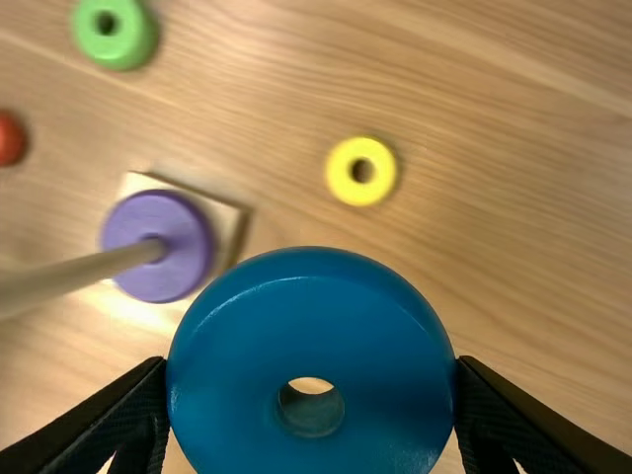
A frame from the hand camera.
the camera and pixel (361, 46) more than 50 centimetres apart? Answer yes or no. no
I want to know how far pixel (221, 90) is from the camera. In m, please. 0.277 metres
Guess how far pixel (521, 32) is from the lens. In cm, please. 26.2 centimetres
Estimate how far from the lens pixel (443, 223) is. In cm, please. 28.0 centimetres
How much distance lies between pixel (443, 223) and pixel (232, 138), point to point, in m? 0.167 metres
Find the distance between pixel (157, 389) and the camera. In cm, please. 7.4 centimetres
